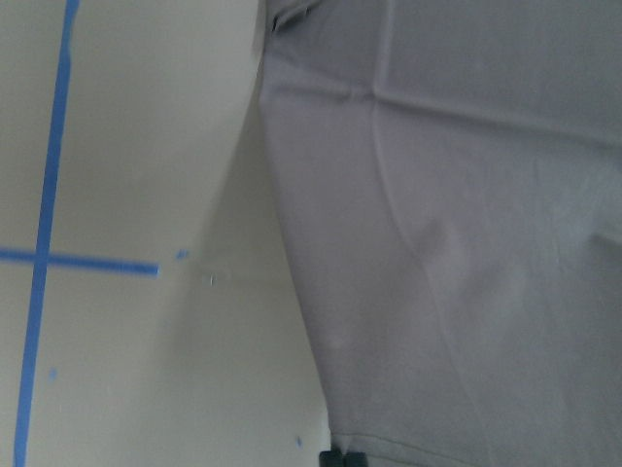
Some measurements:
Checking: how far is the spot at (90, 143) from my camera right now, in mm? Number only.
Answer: 364
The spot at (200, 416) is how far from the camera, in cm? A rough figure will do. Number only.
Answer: 39
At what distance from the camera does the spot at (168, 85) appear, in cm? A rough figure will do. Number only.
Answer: 37
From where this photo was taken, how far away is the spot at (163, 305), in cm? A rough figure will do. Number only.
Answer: 38
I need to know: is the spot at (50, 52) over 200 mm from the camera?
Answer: yes
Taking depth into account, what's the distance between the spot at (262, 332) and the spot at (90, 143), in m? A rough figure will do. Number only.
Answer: 0.21
